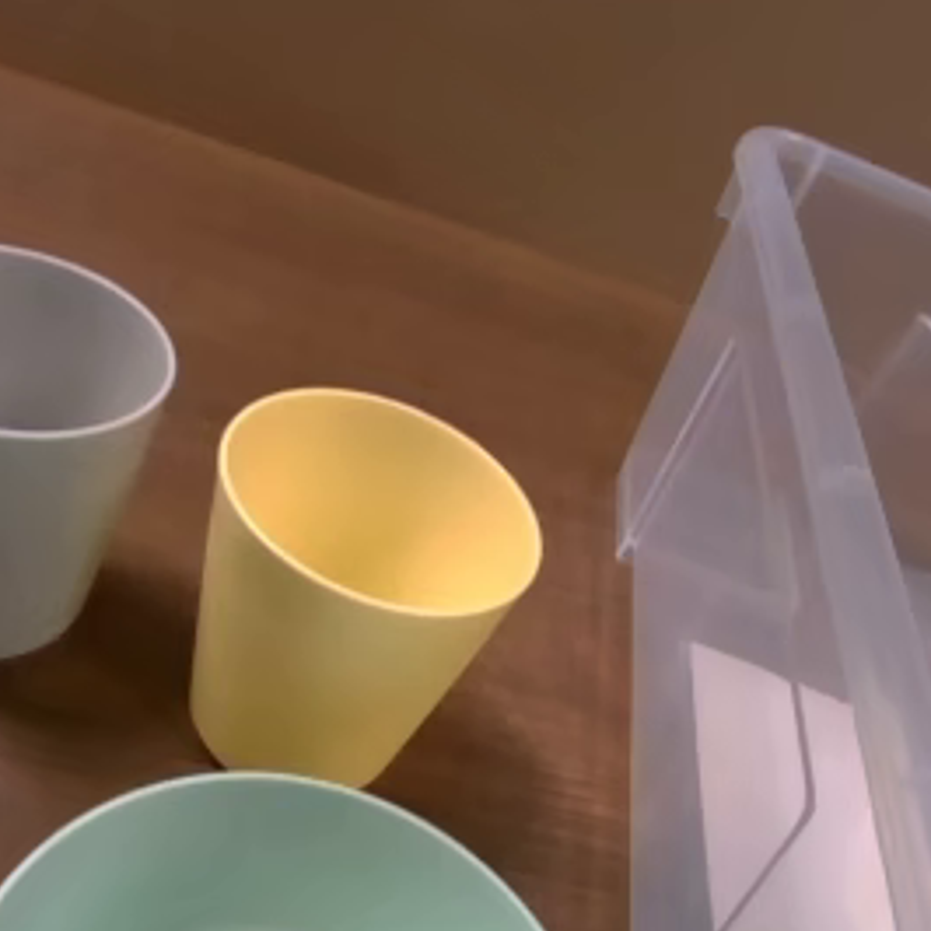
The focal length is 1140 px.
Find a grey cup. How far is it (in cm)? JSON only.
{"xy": [1, 365], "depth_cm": 29.3}
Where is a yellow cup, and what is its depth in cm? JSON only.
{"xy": [376, 540], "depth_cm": 30.1}
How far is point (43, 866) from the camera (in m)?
0.203
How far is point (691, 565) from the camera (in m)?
0.347
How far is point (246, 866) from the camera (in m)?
0.241
